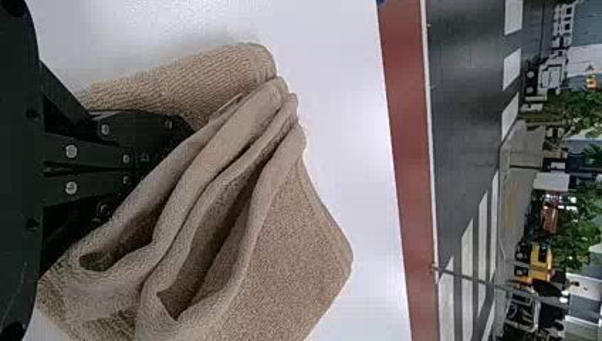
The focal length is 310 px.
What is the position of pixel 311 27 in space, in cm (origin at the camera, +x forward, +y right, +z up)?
(23.7, 0.8, 11.0)

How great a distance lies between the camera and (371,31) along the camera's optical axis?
0.296 m

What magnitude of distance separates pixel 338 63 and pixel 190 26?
0.133 metres

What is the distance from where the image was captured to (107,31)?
14.5cm

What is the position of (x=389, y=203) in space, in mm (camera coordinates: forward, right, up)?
(356, 102, -40)

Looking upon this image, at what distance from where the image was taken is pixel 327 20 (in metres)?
0.250

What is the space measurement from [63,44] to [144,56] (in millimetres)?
34

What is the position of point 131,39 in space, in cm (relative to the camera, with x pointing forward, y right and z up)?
(15.3, -8.5, 6.5)

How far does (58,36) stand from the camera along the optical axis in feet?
0.434

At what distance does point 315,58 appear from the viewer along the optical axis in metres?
0.245

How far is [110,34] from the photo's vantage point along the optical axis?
14.6cm

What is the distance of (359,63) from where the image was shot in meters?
0.288

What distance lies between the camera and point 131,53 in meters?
0.153

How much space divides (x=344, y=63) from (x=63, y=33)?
0.201 meters

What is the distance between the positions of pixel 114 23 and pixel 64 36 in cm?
2.2

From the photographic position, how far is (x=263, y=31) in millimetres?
206
